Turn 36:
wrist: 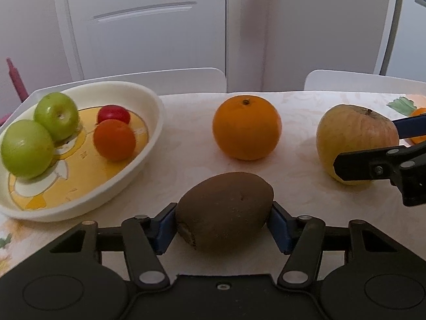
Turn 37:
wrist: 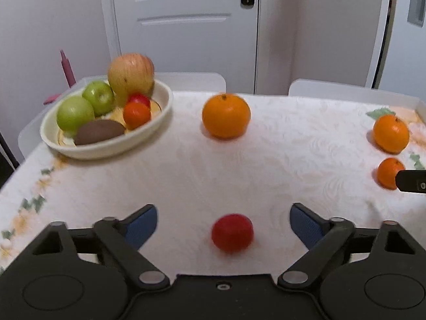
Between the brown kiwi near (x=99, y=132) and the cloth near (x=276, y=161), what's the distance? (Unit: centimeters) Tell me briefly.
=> 20.7 centimeters or so.
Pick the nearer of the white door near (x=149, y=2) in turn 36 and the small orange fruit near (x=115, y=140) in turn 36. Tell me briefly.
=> Closer: the small orange fruit
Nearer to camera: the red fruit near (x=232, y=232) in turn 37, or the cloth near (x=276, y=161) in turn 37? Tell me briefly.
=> The red fruit.
